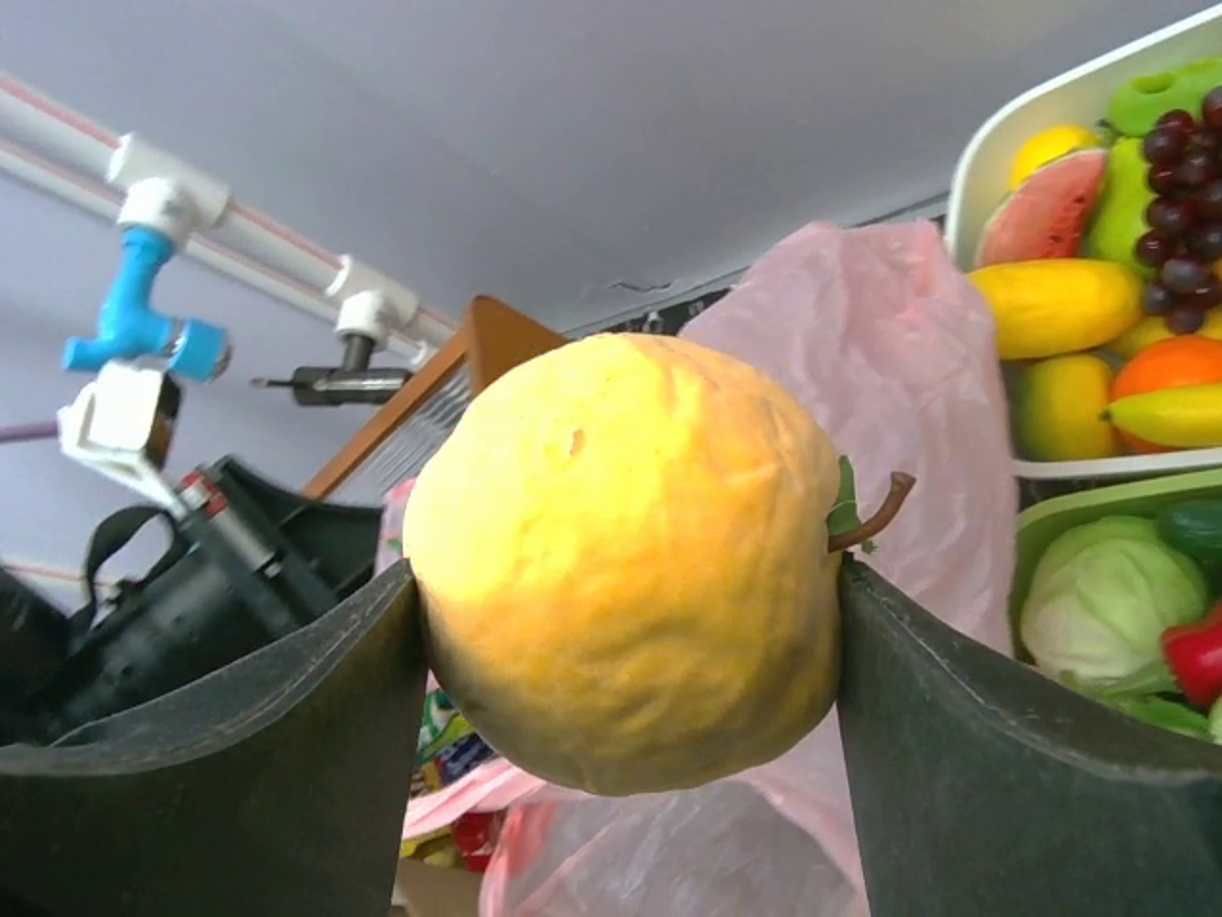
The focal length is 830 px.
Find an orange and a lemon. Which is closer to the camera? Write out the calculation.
Orange: pixel (1188, 358), depth ≈ 43.9 cm
Lemon: pixel (625, 495), depth ≈ 11.2 cm
Compare the depths: 11.2 < 43.9
Closer to the camera: lemon
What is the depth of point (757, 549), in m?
0.115
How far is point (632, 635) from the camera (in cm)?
11.2
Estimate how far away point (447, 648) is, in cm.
12.4
